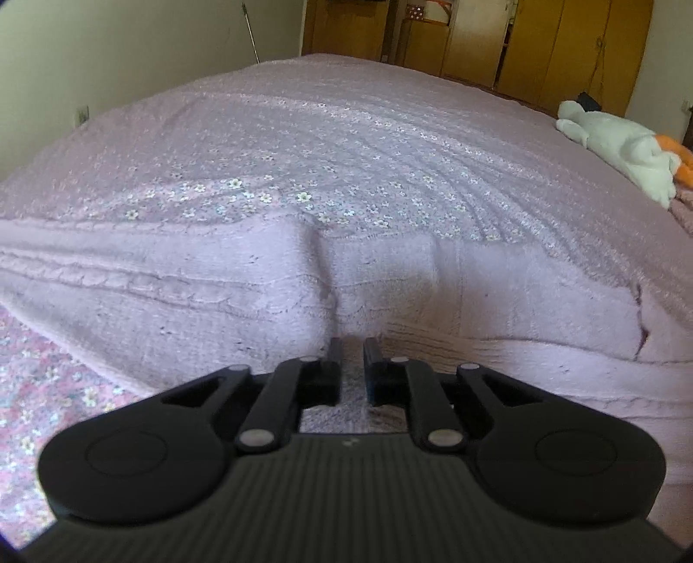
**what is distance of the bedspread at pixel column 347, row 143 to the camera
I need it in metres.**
About 0.389 metres.

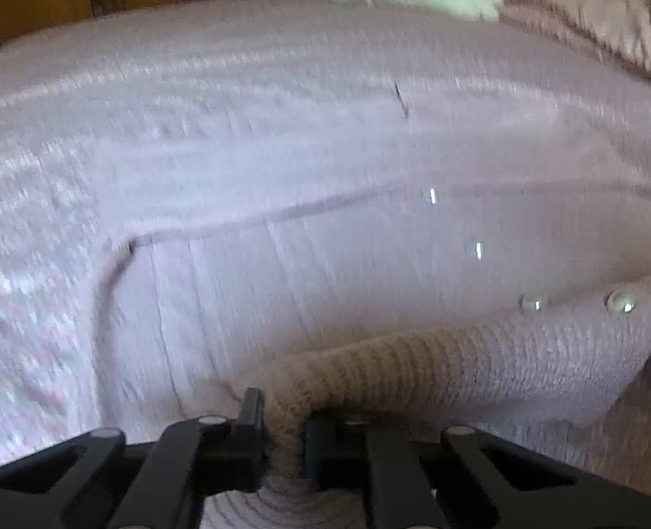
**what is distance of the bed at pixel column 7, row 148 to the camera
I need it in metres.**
About 0.421 metres.

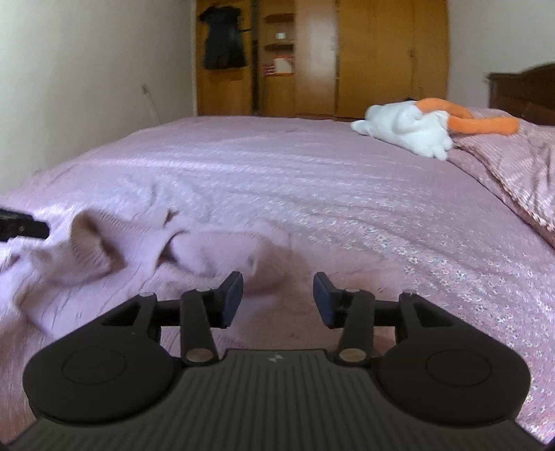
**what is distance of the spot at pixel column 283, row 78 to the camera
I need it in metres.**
About 2.661 metres.

